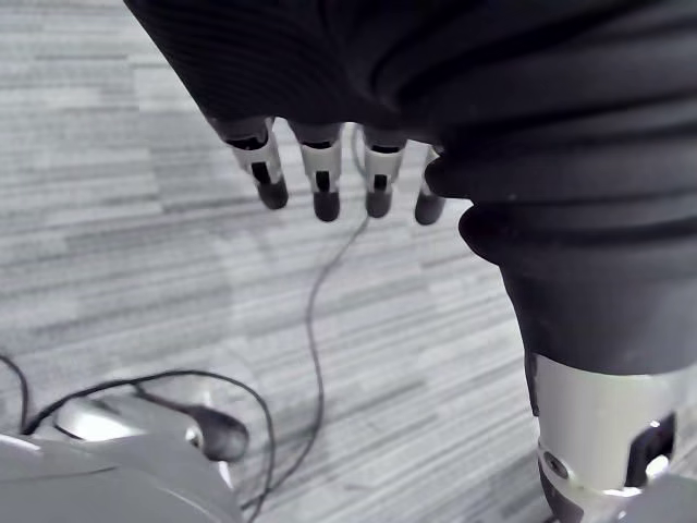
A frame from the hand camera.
Camera distance of the point at x=435, y=280? -> About 74.3 centimetres.
Distance from camera: which is greater, the point at x=448, y=371 or the point at x=325, y=110? -> The point at x=448, y=371 is deeper.
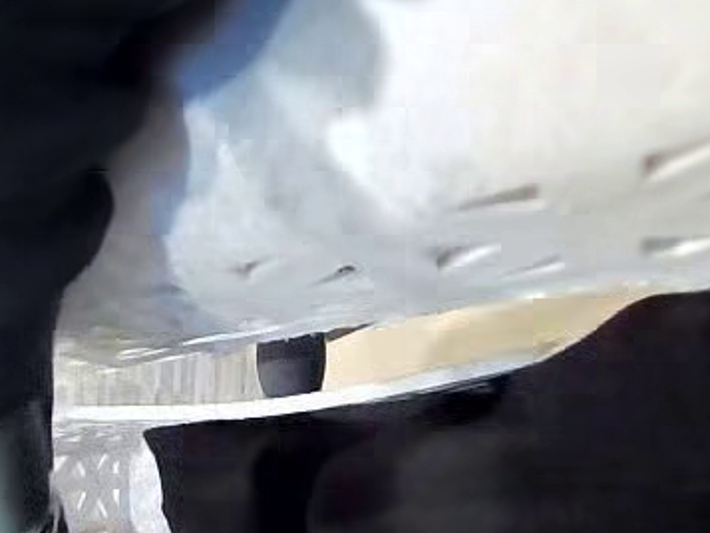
Camera distance of the point at x=16, y=263? -> About 5.3 centimetres.
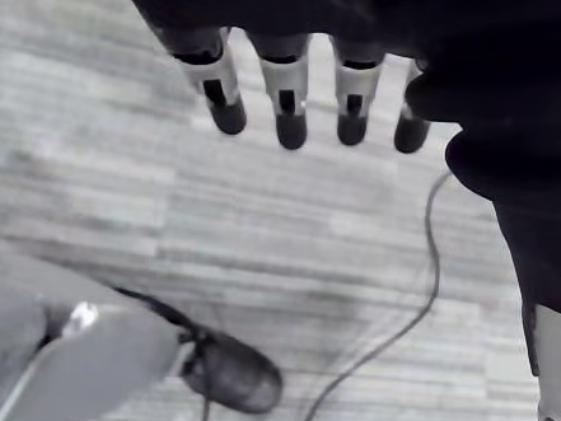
Camera distance of the point at x=449, y=224? -> About 61.2 centimetres.
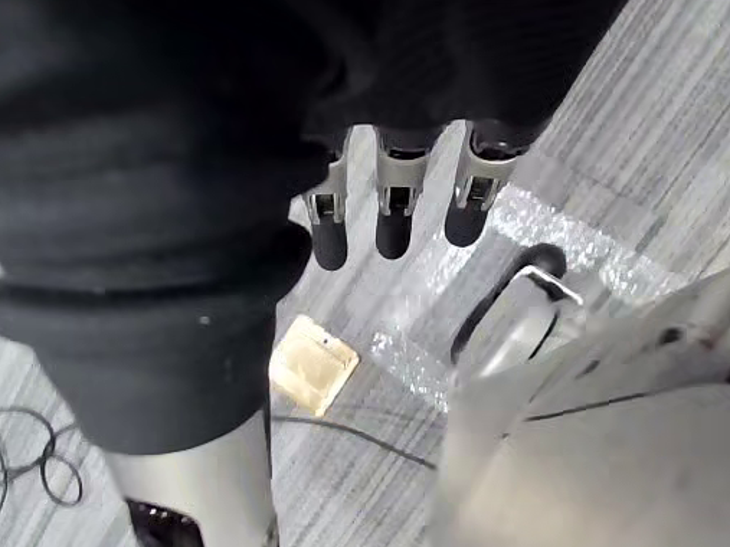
Camera distance of the point at x=212, y=223? -> About 5.0 centimetres.
